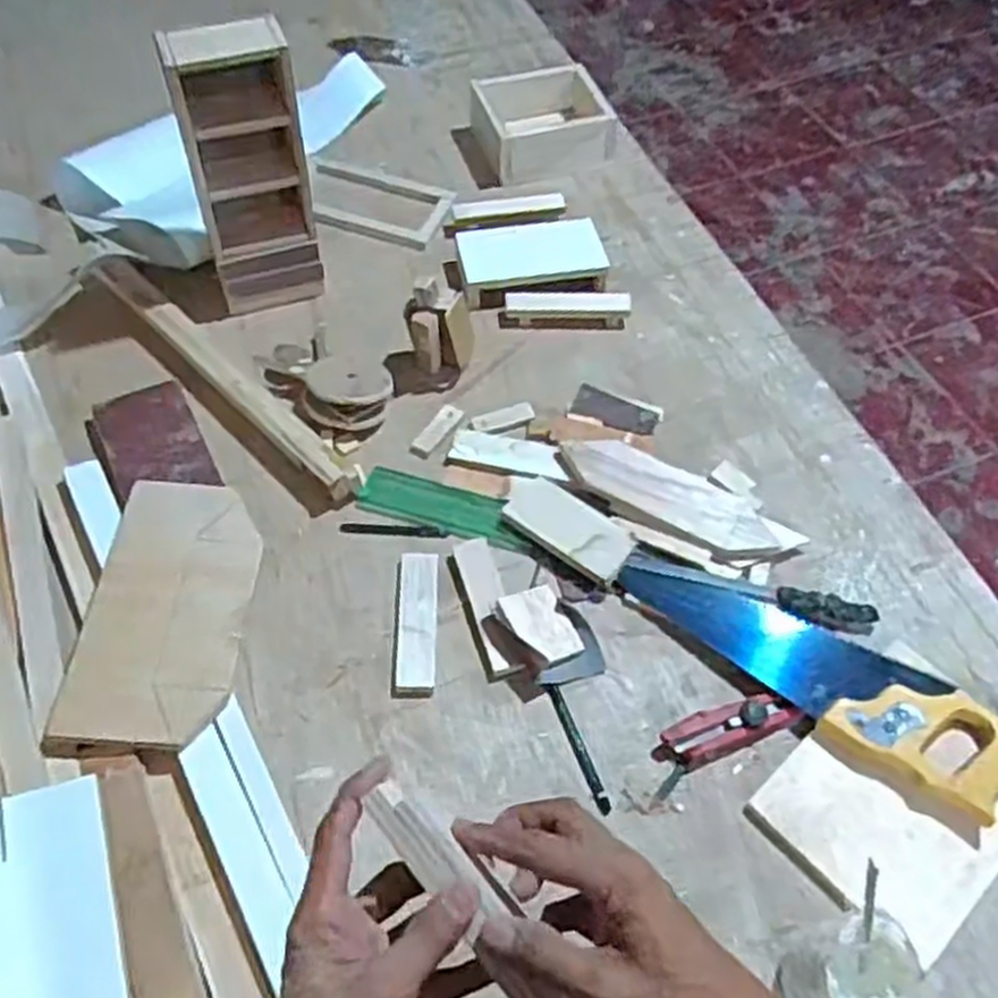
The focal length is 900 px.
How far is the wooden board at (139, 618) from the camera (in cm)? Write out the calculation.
Endpoints: (217, 485), (122, 756)
True span ~ 24.0 cm
Apparent span = sqrt((217 - 122)**2 + (756 - 485)**2) = 287 px
Depth = focal length * true span / apparent span = 900 * 24.0 / 287 = 75.3 cm
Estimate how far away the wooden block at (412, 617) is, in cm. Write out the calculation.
Endpoints: (417, 553), (412, 697)
True span ~ 12.5 cm
Apparent span = sqrt((417 - 412)**2 + (697 - 553)**2) = 144 px
Depth = focal length * true span / apparent span = 900 * 12.5 / 144 = 78.1 cm
